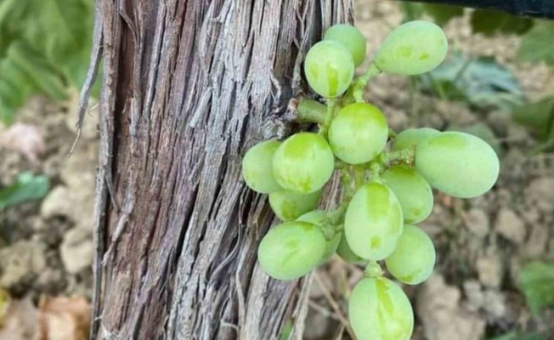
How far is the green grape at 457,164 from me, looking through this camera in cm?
About 29.2 cm.
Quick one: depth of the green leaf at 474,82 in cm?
About 79.1 cm.
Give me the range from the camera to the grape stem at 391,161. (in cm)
About 30.5 cm.
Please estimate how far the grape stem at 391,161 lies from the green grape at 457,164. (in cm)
About 2.0 cm.
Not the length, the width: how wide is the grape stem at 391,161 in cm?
About 0.3 cm.
